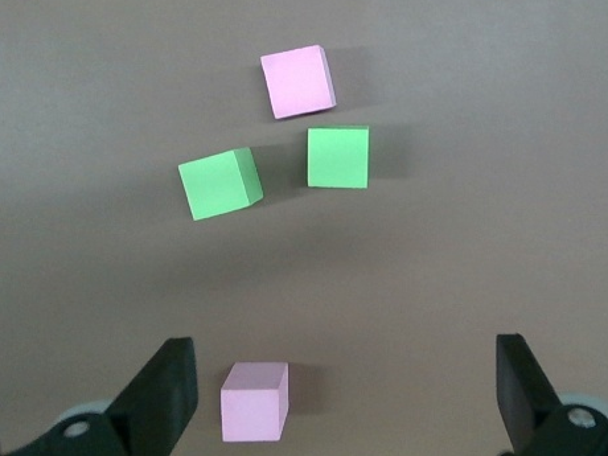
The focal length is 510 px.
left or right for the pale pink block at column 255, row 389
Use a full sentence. With the gripper as reference, the pale pink block at column 255, row 389 sits to the left.
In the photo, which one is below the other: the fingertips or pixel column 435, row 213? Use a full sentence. The fingertips appear below pixel column 435, row 213 in the photo.
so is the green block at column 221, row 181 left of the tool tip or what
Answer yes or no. Yes
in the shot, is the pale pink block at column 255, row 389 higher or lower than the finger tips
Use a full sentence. The pale pink block at column 255, row 389 is lower in the shot.
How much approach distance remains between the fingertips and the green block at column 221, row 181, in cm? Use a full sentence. Counting only the direction the gripper points, the green block at column 221, row 181 is ahead of the jaw tips by 35.2 cm.
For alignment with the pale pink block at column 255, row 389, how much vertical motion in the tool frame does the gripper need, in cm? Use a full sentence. In the gripper frame, the vertical correction needed to align with the pale pink block at column 255, row 389 is 23.2 cm down.
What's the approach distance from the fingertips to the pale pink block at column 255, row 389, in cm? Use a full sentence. For the fingertips to be even with the pale pink block at column 255, row 389, the arm must advance 35.7 cm.
